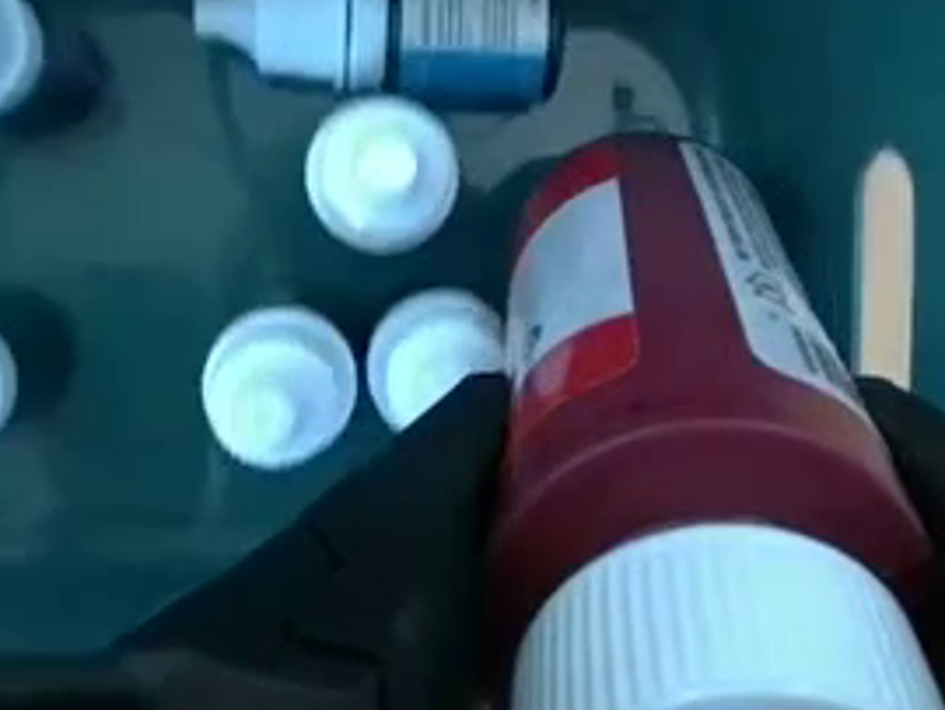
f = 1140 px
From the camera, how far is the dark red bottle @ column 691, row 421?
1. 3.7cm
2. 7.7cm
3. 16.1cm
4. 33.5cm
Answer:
2.
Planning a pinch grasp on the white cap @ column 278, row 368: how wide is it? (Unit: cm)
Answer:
1.7cm
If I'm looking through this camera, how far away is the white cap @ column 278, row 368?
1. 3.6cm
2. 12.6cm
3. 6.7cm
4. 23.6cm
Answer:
2.
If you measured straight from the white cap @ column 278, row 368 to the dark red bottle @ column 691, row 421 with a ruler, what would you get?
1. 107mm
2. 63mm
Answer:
2.
